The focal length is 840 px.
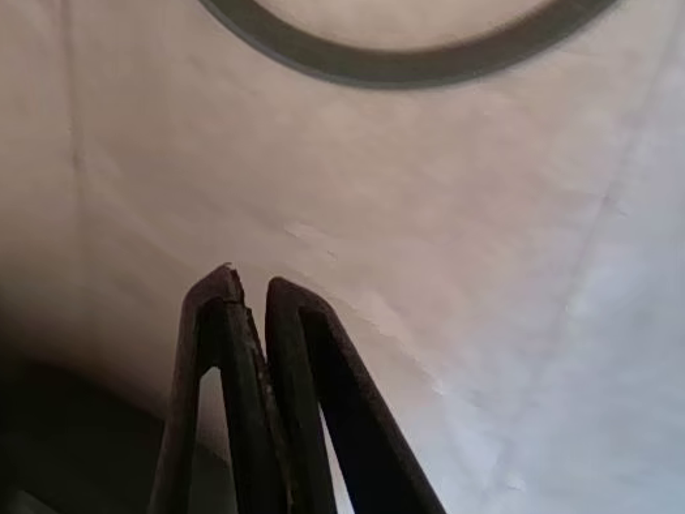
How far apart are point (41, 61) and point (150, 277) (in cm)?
15.3

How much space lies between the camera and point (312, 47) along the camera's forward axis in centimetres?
44.8

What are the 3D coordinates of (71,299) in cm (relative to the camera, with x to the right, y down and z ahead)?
(-18.3, 2.8, 54.2)

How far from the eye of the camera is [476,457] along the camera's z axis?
2.097 ft

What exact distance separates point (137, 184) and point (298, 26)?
13.3 centimetres

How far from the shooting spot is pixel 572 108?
47.9 cm

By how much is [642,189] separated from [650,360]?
135mm

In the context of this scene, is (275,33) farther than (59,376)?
No

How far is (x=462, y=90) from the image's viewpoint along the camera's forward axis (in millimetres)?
469

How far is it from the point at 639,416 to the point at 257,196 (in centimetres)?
31.6

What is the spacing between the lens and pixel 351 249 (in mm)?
527

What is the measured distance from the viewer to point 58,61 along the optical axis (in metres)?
0.45

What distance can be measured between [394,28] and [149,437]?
0.32m

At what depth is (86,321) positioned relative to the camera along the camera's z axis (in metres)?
0.55

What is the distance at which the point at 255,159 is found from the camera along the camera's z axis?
0.49 meters

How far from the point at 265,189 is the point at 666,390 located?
0.31 meters

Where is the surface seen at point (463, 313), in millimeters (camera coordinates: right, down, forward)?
(74, 37, 559)

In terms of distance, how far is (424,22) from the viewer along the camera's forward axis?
0.45 meters

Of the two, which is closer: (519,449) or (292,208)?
(292,208)

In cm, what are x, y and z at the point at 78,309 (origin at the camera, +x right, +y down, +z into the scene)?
(-17.9, 3.5, 54.8)
